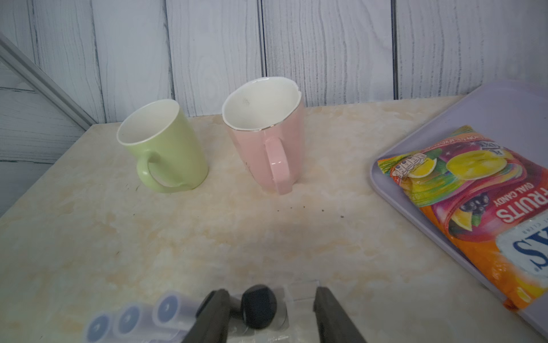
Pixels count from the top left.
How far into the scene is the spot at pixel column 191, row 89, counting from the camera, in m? ~0.389 m
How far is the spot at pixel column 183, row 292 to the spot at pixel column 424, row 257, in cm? ~25.0 cm
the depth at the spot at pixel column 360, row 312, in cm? ~17.1 cm
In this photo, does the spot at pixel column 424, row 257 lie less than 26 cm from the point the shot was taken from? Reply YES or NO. YES
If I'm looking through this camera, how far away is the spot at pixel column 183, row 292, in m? ~0.211 m
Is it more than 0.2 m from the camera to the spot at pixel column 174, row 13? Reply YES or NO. YES
